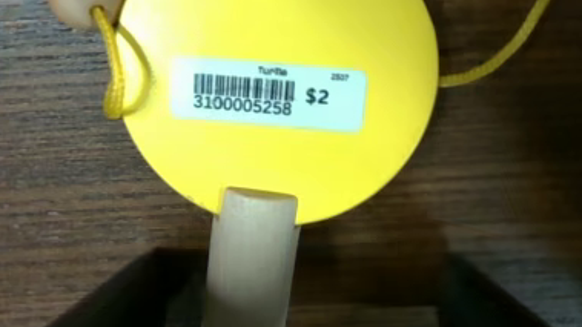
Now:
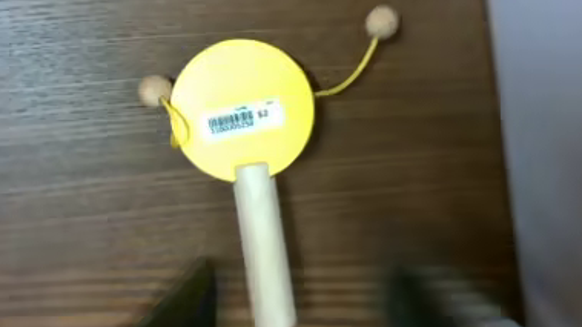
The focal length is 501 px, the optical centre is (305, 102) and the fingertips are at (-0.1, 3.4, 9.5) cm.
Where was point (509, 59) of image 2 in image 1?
out of view
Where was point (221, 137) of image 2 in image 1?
[216, 119]
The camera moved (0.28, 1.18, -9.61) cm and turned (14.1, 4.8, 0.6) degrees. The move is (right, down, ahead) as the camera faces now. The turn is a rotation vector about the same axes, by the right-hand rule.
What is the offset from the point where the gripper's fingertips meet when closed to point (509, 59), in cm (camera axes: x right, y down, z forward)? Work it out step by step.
Match in image 1: out of view, so can't triangulate
Estimated depth ≈ 18.0 cm
Right of the camera = (x - centre x) × depth / focal length = (509 - 305) × 18.0 / 501 = 7.3 cm
Down from the camera = (y - centre y) × depth / focal length = (59 - 102) × 18.0 / 501 = -1.5 cm
Offset = (right, down, depth) - fingertips = (7.3, -1.5, 18.0) - (-0.1, 3.4, 9.5) = (7.4, -4.9, 8.5) cm
Between the fingers? no
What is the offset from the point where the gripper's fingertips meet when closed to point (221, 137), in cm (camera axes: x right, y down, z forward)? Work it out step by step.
Match in image 1: (216, 119)
Lens distortion: small
With the camera's turn undone = (216, 119) rotated by (-14.1, -4.8, -0.6) degrees = (168, 249)
Shift in y = 249 - 137 = 112 px
Pixels from centre = 249 - 102 = 147 px
Depth = (focal length × move down - pixels from centre × move ahead) / shift = (501 × 1.18 - 147 × (-9.61)) / 112 = (591.18 - (-1412.67)) / 112 = 2003.85 / 112 = 17.9 cm
Right of the camera = (x - centre x) × depth / focal length = (221 - 305) × 17.9 / 501 = -3.0 cm
Down from the camera = (y - centre y) × depth / focal length = (137 - 102) × 17.9 / 501 = 1.3 cm
Offset = (right, down, depth) - fingertips = (-3.0, 1.3, 17.9) - (-0.1, 3.4, 9.5) = (-2.9, -2.1, 8.4) cm
Between the fingers? no
